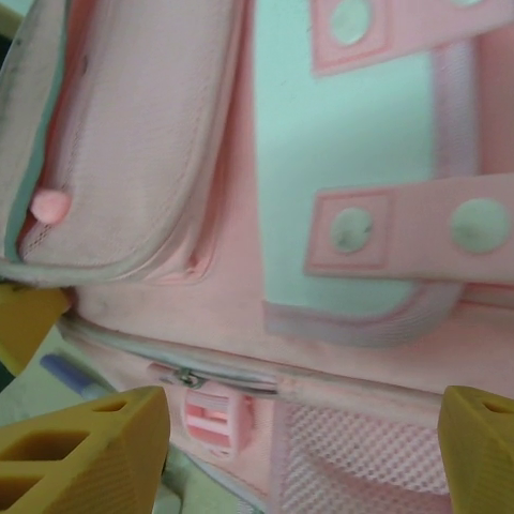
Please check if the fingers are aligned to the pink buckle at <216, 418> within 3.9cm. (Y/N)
N.
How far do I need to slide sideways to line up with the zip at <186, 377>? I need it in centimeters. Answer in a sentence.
The lateral offset of the zip at <186, 377> from the gripper fingertips is 5.1cm to the left.
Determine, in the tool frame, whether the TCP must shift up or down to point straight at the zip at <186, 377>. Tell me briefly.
Move the gripper down.
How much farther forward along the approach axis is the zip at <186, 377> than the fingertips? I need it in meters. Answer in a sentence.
Measured along the approach axis, the fingertips are short of the zip at <186, 377> by 0.069m.
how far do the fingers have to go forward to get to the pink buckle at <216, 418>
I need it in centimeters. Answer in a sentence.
Only counting the approach direction, the pink buckle at <216, 418> is forward of the fingertip plane by 6.1cm.
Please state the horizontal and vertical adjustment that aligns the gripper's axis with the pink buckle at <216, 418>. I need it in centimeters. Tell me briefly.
You'd move 3.8cm to the left and 7.2cm down.
